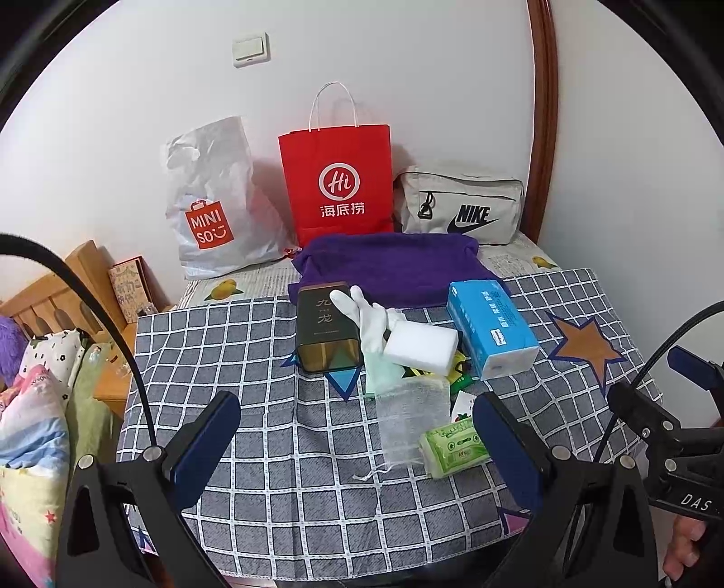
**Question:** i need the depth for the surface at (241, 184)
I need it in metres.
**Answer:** The distance from the camera to the surface at (241, 184) is 0.449 metres.

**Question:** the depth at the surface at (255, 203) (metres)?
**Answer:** The camera is separated from the surface at (255, 203) by 0.495 metres.

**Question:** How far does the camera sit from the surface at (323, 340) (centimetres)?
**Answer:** Relative to the camera, the surface at (323, 340) sits at a depth of 33.7 centimetres.

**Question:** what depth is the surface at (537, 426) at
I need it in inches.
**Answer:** The surface at (537, 426) has a depth from the camera of 10.9 inches.

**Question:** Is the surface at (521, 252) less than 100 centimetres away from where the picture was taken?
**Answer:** yes

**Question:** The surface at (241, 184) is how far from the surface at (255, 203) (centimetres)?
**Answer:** As the crow flies, the surface at (255, 203) to the surface at (241, 184) is 5.4 centimetres.

